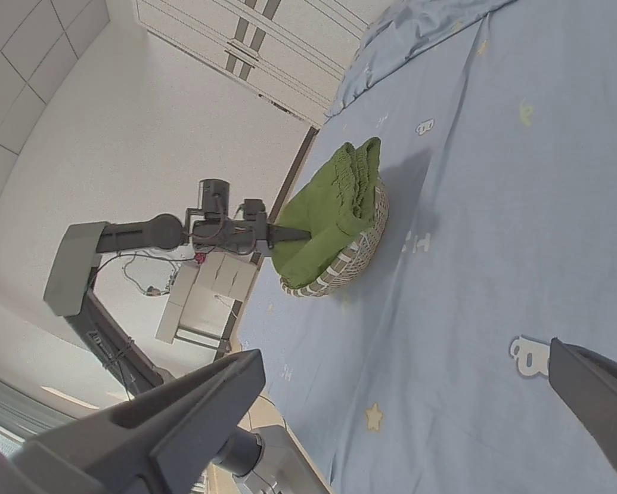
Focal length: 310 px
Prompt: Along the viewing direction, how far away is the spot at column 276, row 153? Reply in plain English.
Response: Measured from the camera, the spot at column 276, row 153 is 350.3 cm away.

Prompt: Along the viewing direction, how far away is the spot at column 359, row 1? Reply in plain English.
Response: Measured from the camera, the spot at column 359, row 1 is 112.6 cm away.

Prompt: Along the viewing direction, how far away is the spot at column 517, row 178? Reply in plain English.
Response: Measured from the camera, the spot at column 517, row 178 is 28.6 cm away.

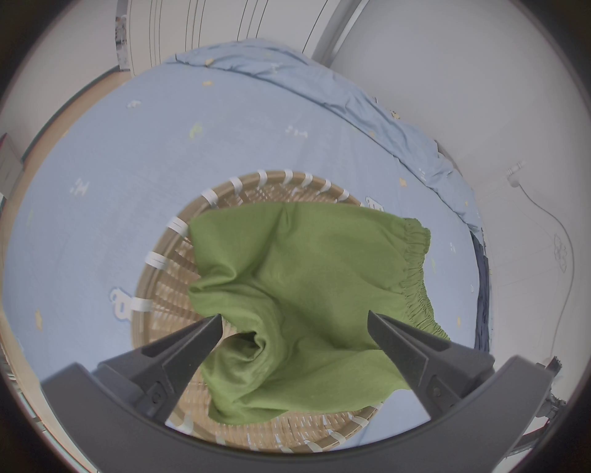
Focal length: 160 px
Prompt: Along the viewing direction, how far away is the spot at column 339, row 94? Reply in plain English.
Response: Measured from the camera, the spot at column 339, row 94 is 38.5 cm away.

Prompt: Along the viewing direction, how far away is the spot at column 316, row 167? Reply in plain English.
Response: Measured from the camera, the spot at column 316, row 167 is 28.5 cm away.

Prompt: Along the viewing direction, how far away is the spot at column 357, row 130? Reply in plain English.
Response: Measured from the camera, the spot at column 357, row 130 is 41.5 cm away.

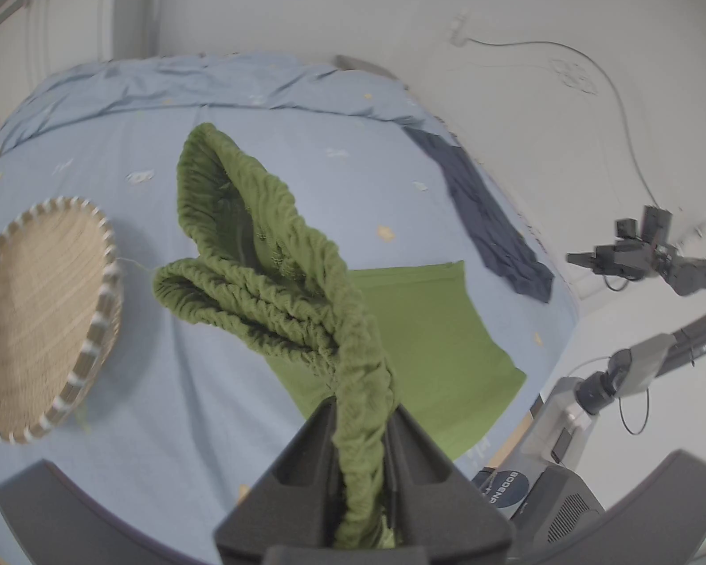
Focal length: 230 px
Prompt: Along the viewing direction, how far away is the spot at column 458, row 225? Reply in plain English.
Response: Measured from the camera, the spot at column 458, row 225 is 52.8 cm away.

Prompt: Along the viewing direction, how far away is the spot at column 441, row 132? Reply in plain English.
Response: Measured from the camera, the spot at column 441, row 132 is 85.4 cm away.

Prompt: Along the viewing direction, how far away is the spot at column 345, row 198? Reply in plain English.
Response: Measured from the camera, the spot at column 345, row 198 is 42.2 cm away.

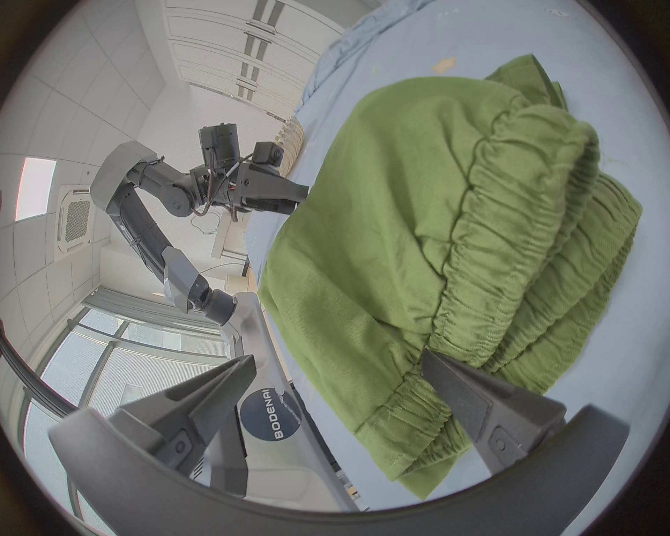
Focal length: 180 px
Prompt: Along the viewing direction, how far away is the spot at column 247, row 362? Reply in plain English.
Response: Measured from the camera, the spot at column 247, row 362 is 8.0 cm away.

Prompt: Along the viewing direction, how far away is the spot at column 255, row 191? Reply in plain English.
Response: Measured from the camera, the spot at column 255, row 191 is 17.5 cm away.

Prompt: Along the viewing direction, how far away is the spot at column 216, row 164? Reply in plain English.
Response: Measured from the camera, the spot at column 216, row 164 is 20.7 cm away.

